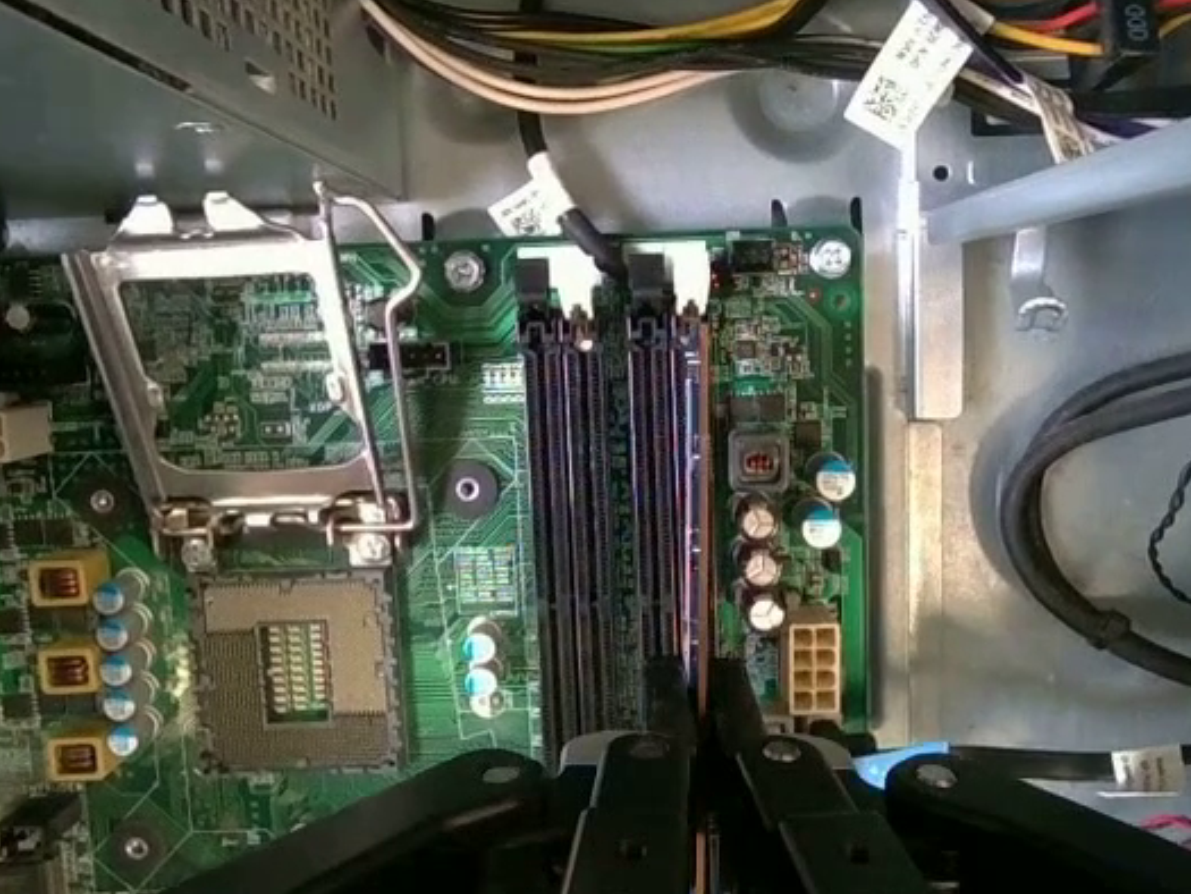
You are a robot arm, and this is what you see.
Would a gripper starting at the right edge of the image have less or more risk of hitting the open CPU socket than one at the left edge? less
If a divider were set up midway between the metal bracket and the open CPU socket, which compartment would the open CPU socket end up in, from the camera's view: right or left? left
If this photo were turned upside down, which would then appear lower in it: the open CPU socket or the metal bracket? the metal bracket
